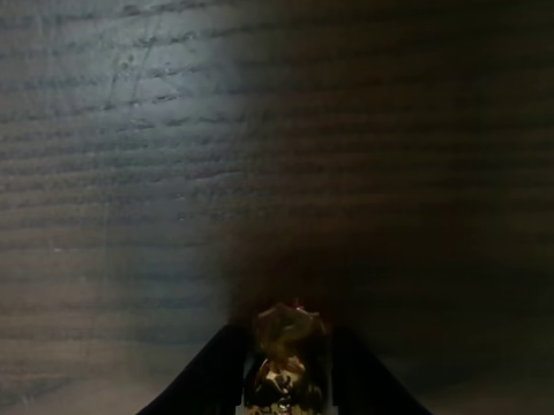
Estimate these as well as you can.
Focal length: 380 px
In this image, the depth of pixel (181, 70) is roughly 0.075 m.
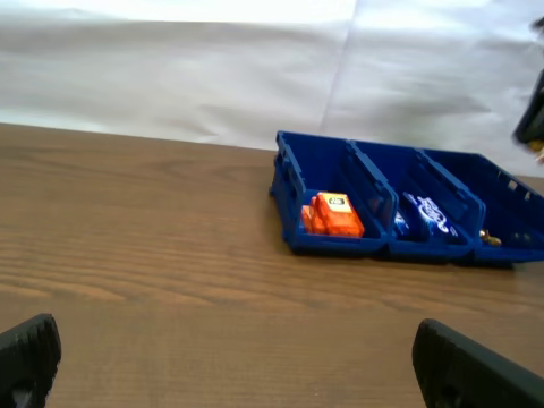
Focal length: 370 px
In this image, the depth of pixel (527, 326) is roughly 0.382 m.
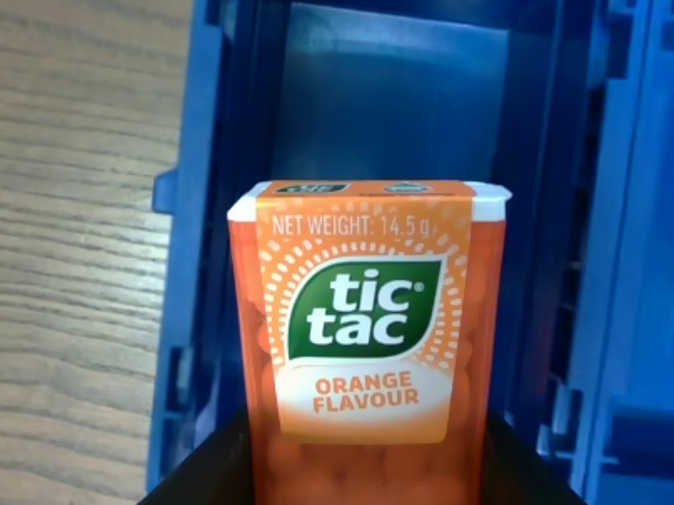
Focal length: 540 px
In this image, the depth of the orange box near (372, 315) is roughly 0.075 m.
